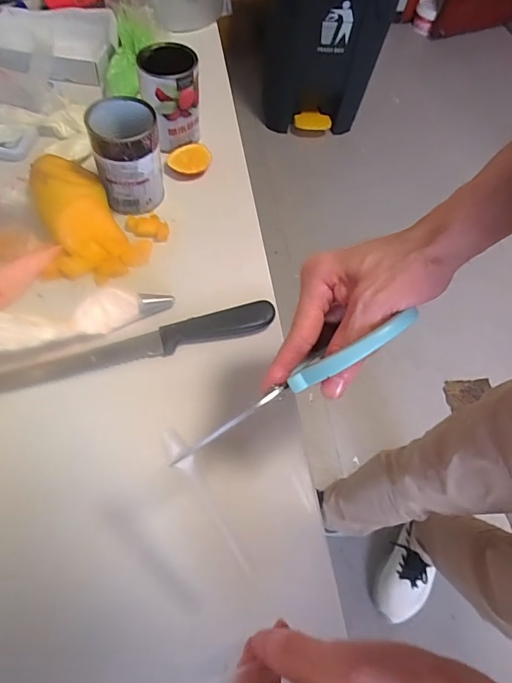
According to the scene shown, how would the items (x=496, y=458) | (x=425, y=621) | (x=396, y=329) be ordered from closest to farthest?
(x=396, y=329), (x=496, y=458), (x=425, y=621)

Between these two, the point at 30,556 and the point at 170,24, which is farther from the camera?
the point at 170,24

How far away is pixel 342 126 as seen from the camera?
6.127ft

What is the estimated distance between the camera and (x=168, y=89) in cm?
47.0

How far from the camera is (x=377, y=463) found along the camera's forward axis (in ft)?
2.843

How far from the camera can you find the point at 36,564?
34.0 cm

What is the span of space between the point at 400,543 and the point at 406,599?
11.1cm

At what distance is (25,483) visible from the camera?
1.166 feet

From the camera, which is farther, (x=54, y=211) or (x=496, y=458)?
(x=496, y=458)

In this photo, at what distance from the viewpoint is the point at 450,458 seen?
2.083 ft

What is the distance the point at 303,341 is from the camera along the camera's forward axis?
29.2 cm

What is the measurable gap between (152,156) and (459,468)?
1.877ft

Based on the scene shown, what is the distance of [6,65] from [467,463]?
2.779ft

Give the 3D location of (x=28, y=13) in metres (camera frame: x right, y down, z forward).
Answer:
(-0.362, -0.520, 0.610)

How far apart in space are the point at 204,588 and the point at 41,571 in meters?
0.124

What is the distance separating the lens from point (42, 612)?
33.1 centimetres

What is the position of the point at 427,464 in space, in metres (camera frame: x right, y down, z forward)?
(0.253, 0.177, 0.673)

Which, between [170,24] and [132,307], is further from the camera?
[170,24]

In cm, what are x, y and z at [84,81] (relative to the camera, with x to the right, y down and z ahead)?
(-25.8, -39.2, 59.4)

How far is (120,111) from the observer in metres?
0.432

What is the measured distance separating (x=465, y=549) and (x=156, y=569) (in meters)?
0.688

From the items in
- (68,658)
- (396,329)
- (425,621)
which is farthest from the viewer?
(425,621)

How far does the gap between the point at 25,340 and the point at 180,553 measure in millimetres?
227
